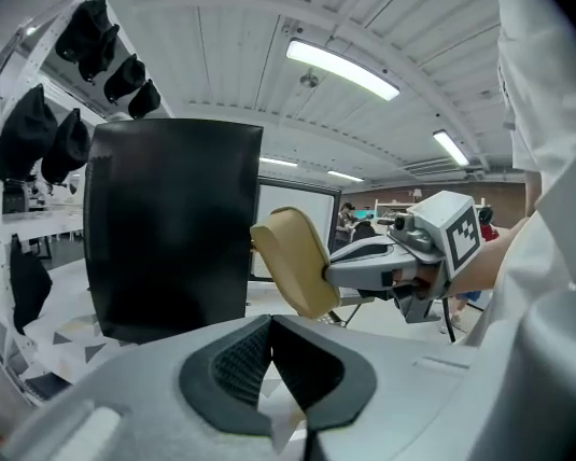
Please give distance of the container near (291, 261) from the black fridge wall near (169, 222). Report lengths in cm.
Straight line: 22 centimeters.
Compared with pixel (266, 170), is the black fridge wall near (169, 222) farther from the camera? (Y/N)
N
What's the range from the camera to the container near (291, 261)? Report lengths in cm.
It's roughly 18 centimeters from the lens.
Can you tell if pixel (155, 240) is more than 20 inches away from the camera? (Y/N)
N
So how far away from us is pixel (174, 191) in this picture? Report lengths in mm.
I'd say 231 millimeters.
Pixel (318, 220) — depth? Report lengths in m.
I'd say 0.74 meters.
